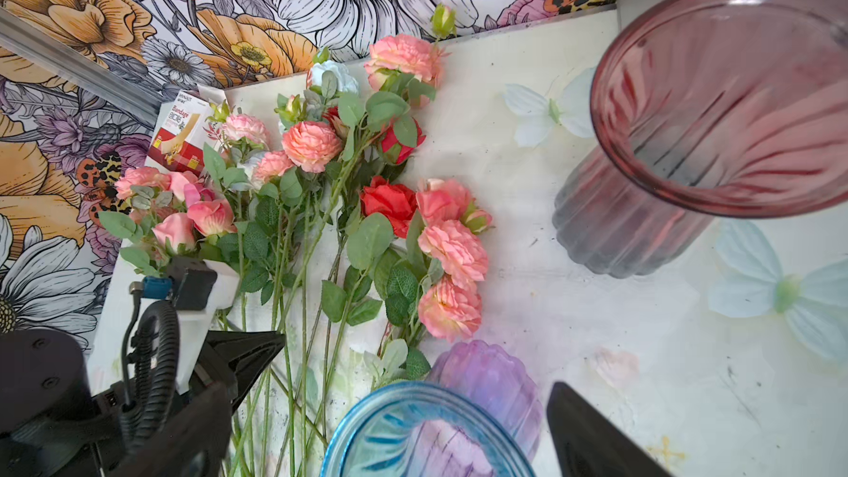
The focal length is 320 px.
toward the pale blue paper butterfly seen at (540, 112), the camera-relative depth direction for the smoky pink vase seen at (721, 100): farther
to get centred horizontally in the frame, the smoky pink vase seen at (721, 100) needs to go left.
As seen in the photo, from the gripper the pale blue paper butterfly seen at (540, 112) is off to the right.
